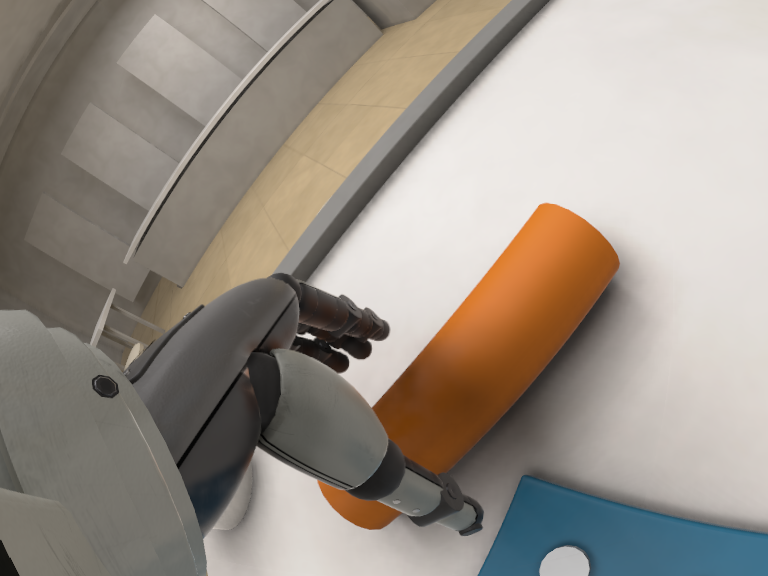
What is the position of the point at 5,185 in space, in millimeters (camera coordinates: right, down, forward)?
(-5989, -1622, 3444)

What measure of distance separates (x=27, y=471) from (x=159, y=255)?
4478 mm

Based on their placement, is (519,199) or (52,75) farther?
(52,75)

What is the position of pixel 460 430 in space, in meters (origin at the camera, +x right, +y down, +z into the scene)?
(0.034, 0.062, 0.151)

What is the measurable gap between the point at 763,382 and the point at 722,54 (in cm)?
24.3

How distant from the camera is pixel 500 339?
14.8cm

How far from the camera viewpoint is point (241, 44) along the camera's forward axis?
442.9 cm

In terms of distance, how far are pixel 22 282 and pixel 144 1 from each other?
16.378 ft

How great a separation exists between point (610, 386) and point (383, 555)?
157 millimetres

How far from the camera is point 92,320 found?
16.958ft

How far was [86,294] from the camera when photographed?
493.9 centimetres

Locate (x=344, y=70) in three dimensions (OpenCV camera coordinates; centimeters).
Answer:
(-44.8, -246.8, 366.8)

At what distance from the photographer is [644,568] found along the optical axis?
8.9cm

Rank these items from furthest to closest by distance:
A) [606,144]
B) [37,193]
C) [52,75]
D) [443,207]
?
[37,193]
[52,75]
[443,207]
[606,144]

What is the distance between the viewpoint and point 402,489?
0.09 m

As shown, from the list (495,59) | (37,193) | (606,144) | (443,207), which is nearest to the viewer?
(606,144)

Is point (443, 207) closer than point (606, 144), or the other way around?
point (606, 144)

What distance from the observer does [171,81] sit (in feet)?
12.90

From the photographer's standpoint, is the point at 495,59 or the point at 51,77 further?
the point at 51,77

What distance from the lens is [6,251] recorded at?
3.83m

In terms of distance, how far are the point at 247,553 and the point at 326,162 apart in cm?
265.6

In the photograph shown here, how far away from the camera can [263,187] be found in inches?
136.01

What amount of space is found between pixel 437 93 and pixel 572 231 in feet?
0.88
